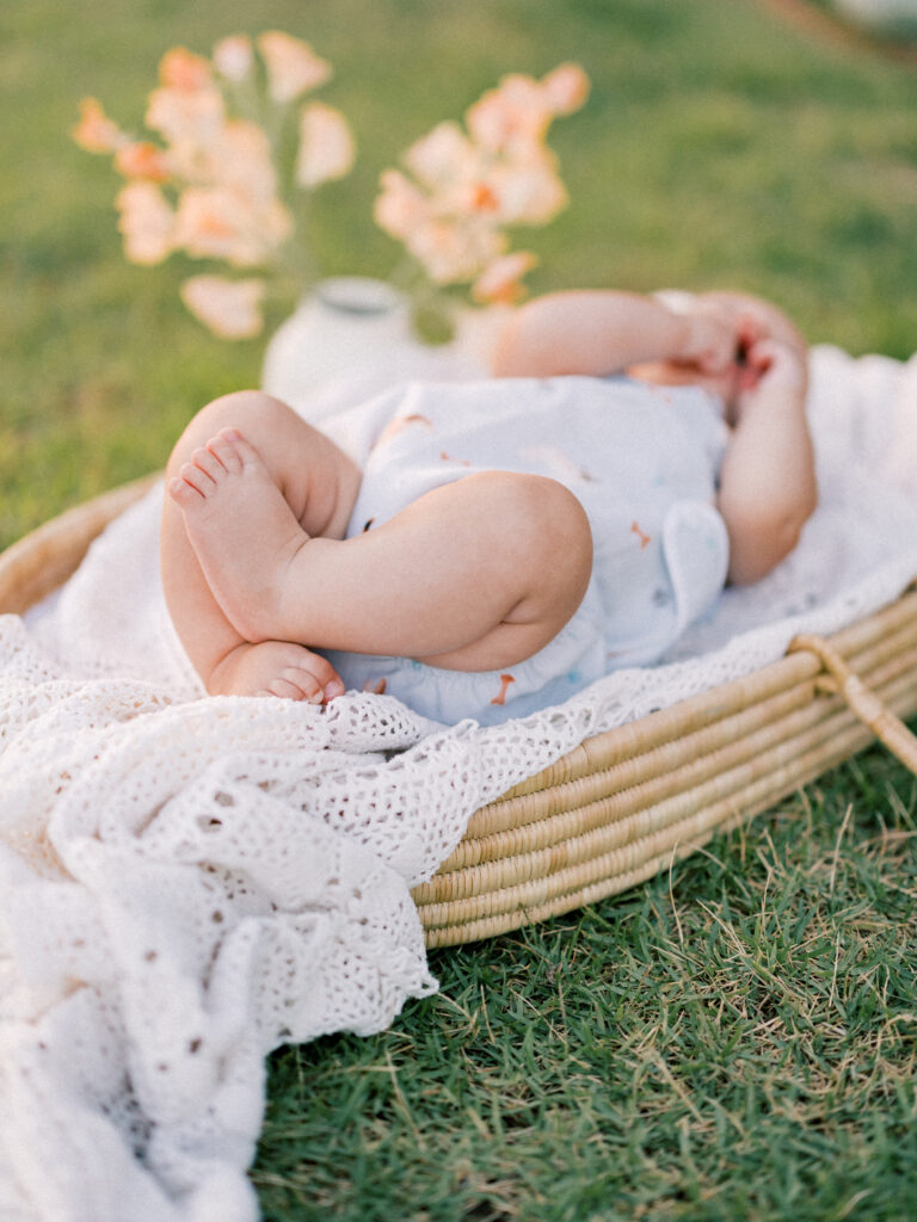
[request] Let's figure out how wide the light blue romper is. (Unit: m) Answer in a sentence.
[reply] My estimate is 0.243 m.
[request] Please compare the baby and the peach snapdragon flower at (222, 167) and say which is nearer to the camera. Answer in a sentence.
[reply] The baby is in front.
[request] 0.084 m wide hole, the baby pass or not
[reply] no
